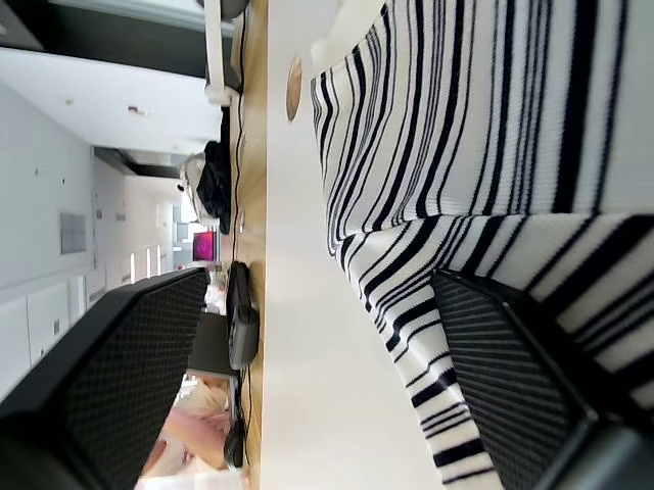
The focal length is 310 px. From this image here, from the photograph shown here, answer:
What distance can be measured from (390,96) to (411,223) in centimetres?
5.0

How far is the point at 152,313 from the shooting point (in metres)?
0.068

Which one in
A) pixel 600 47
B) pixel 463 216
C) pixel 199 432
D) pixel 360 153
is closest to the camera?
pixel 600 47

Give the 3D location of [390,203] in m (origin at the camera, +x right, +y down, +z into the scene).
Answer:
(0.024, -0.023, 0.120)

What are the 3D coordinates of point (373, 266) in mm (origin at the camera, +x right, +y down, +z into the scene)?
(19, 2, 132)

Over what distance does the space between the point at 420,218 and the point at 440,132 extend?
0.028 m

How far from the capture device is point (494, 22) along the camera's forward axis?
0.251 ft

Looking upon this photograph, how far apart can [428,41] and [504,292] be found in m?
0.082

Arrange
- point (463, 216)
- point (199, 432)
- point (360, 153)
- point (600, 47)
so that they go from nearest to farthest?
point (600, 47), point (463, 216), point (360, 153), point (199, 432)

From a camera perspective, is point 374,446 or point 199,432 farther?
point 199,432

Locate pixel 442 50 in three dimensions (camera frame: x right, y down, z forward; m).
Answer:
(0.034, -0.063, 0.093)

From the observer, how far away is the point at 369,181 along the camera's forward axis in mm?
133

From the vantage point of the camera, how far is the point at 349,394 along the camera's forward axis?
170 millimetres

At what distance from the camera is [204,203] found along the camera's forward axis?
49.08 inches

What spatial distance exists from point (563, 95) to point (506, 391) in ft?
0.205

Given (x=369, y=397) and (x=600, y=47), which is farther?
(x=369, y=397)

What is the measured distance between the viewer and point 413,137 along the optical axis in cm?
10.7

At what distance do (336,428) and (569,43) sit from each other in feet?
0.646

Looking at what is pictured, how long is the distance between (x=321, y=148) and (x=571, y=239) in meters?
0.137

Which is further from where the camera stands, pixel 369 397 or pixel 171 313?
pixel 369 397

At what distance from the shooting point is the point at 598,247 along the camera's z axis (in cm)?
6.2

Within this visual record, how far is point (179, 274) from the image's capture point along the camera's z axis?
0.083m

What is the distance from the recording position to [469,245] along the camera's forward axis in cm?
9.0
